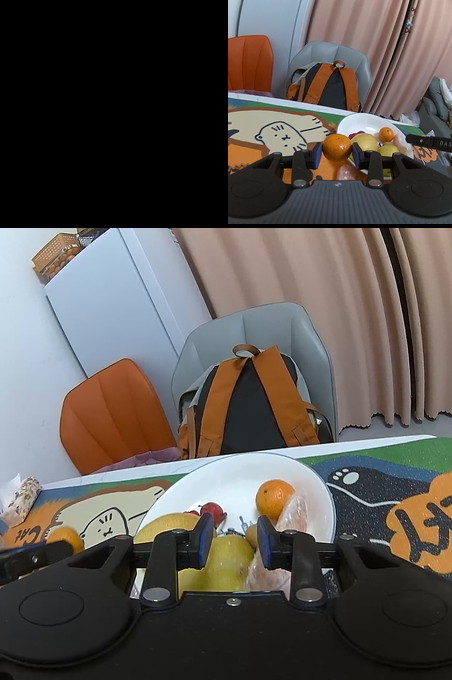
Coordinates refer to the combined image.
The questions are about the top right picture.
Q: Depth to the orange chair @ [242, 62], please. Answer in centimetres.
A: Around 64.8 cm.
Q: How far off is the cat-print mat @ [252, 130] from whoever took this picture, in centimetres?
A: Around 25.3 cm.
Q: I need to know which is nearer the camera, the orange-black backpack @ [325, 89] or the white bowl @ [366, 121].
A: The white bowl.
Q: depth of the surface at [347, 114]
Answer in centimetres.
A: Around 41.8 cm.
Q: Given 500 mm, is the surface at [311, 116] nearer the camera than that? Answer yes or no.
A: Yes.
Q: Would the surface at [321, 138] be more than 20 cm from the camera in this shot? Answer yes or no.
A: Yes.
